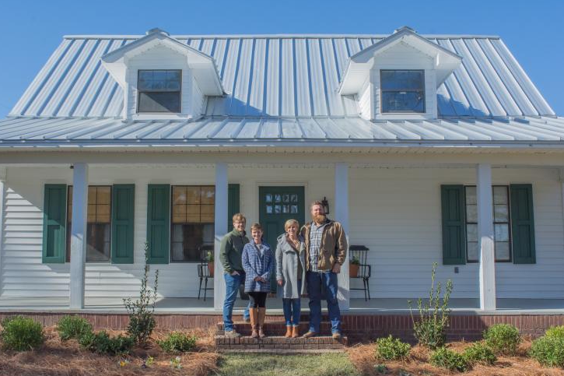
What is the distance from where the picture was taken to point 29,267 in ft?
30.4

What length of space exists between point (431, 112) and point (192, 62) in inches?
170

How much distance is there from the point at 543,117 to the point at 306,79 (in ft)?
15.2

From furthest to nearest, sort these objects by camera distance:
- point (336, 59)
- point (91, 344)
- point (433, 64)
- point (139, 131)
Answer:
point (336, 59) → point (433, 64) → point (139, 131) → point (91, 344)

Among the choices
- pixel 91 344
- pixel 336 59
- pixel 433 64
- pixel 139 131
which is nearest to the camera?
pixel 91 344

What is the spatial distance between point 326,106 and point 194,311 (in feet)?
15.3

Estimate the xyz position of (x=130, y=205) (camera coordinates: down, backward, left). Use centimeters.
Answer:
(33, -922, 281)

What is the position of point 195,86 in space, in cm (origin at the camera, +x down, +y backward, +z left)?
(-185, -914, 158)

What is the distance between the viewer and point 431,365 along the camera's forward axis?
18.8 feet

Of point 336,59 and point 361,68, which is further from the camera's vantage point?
point 336,59

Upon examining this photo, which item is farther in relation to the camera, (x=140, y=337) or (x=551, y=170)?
(x=551, y=170)

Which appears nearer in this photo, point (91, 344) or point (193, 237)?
point (91, 344)

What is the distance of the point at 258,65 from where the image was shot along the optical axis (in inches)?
449

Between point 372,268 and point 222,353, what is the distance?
383cm

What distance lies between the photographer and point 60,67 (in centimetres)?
1100

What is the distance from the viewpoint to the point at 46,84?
10.2m

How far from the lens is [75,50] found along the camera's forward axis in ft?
38.3

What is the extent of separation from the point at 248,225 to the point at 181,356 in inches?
139

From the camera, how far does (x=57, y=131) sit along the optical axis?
300 inches

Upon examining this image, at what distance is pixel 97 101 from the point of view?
973 cm

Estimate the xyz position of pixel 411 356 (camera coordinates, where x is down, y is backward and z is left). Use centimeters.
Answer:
(206, -611, -159)

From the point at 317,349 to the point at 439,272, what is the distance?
12.4 feet

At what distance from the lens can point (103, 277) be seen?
922cm
